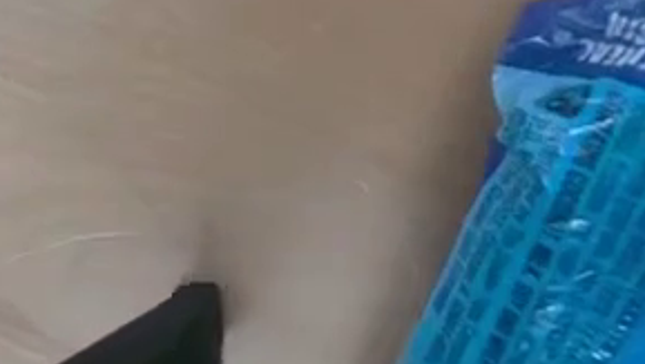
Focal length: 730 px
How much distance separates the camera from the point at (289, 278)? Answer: About 10.3 cm
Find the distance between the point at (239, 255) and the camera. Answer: About 10.2 cm
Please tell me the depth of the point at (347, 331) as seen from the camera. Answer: About 10.7 cm
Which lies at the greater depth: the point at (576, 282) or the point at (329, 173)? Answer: The point at (329, 173)
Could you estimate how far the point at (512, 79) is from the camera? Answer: About 8.0 cm
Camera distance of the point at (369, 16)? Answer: About 8.6 cm
